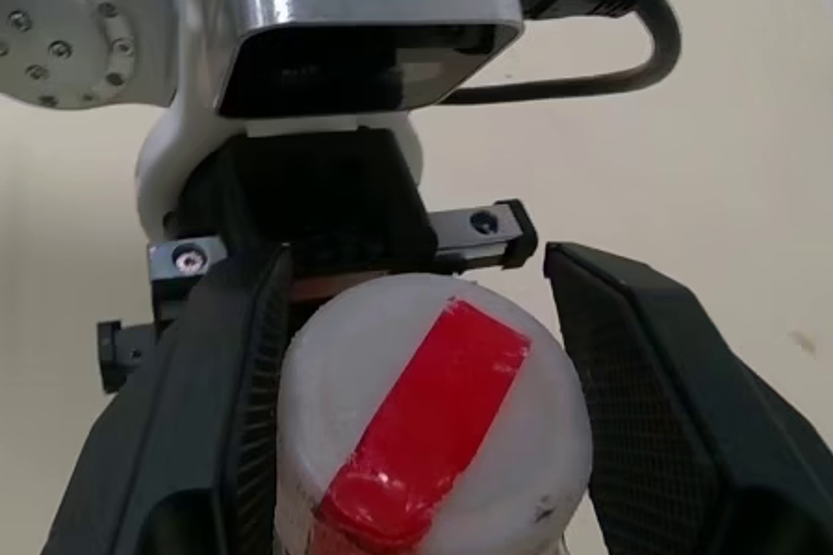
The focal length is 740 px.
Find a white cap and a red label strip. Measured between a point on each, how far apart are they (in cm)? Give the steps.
White cap: at (370, 427), depth ~ 7.7 cm
Red label strip: at (423, 437), depth ~ 7.6 cm
Offset in the image plane ~ 0.6 cm
Depth offset = 7.7 - 7.6 = 0.1 cm
Distance = sqrt(offset in the image plane**2 + depth offset**2) = sqrt(0.6**2 + 0.1**2) = 0.6 cm
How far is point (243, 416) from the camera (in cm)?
6.5
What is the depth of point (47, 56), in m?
0.200
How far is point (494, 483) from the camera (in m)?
0.075
